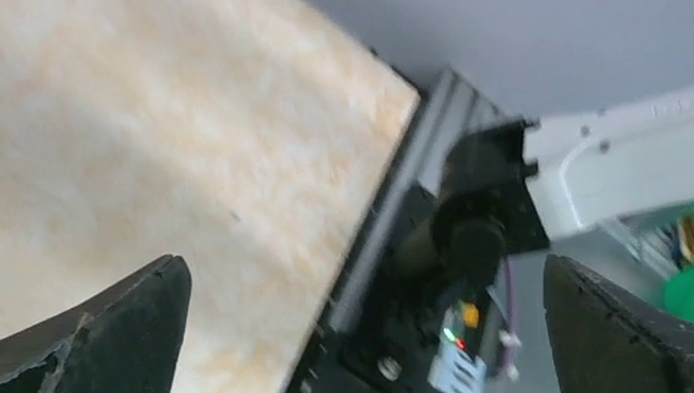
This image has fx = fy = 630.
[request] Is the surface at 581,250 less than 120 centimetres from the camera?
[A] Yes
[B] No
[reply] [A] Yes
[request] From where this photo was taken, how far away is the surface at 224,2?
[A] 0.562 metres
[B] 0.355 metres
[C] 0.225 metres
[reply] [A] 0.562 metres
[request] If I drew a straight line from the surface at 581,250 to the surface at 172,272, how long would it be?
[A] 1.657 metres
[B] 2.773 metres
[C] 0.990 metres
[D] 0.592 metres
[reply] [D] 0.592 metres
